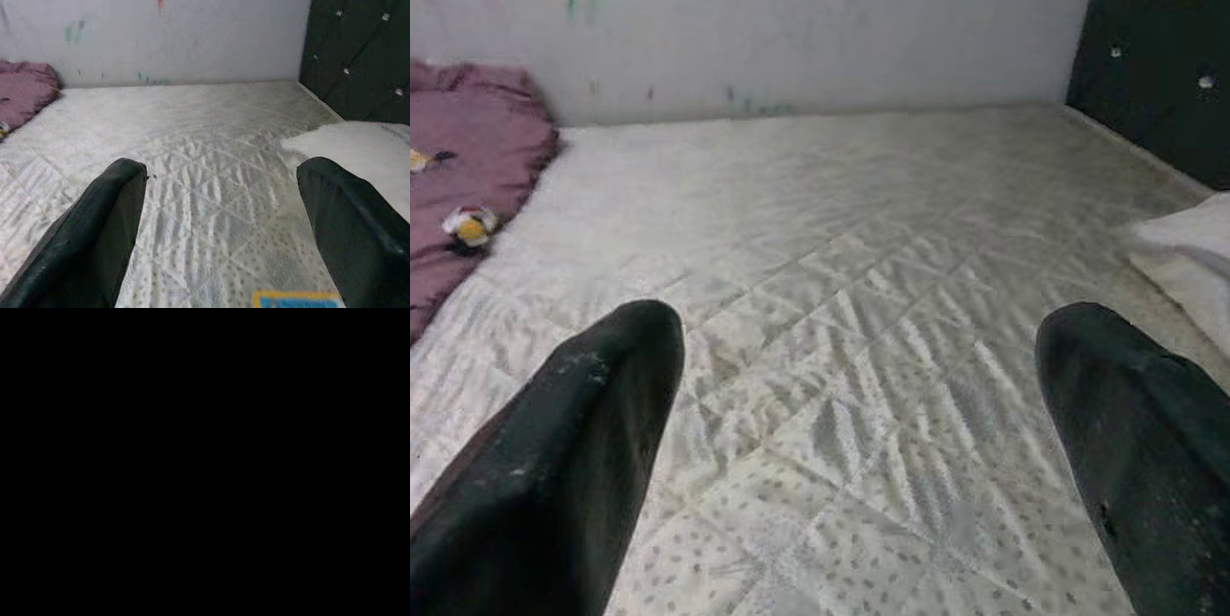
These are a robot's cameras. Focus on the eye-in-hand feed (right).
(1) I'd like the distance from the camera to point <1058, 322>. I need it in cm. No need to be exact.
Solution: Roughly 9 cm from the viewpoint.
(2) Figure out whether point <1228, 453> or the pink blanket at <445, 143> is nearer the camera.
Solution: Point <1228, 453> sits closer.
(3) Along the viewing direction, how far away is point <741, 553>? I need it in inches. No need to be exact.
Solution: It's about 18 in away.
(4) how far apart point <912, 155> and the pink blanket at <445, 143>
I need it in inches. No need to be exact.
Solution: Estimated: 35 in.
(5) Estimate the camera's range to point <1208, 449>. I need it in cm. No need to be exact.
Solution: It's 6 cm away.
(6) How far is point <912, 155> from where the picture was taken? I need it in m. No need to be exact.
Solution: Maybe 1.11 m.
